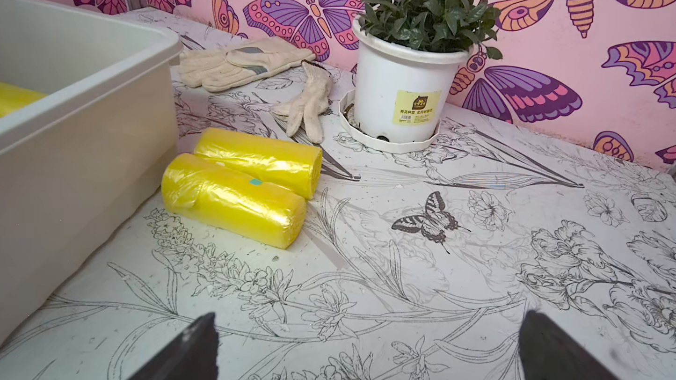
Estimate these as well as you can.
Out of the white plant pot at (404, 78) and the storage box at (36, 185), which is closer to where the gripper's fingertips are?
a. the storage box
b. the white plant pot
a
Would a person carrying the yellow roll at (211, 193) over to the white plant pot at (404, 78) have to move it toward the right or the left side of the photo?
a. right
b. left
a
Does a forward translation of 10 centimeters carry the gripper's fingertips past the point level with the yellow roll?
a. No
b. Yes
a
in the photo, does the yellow roll have to go down or up to get to the white plant pot at (404, 78)?
a. up
b. down
a
